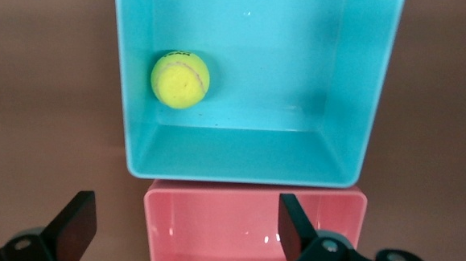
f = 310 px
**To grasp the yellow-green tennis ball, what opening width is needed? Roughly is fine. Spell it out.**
six centimetres

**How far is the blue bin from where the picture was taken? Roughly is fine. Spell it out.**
twenty-eight centimetres

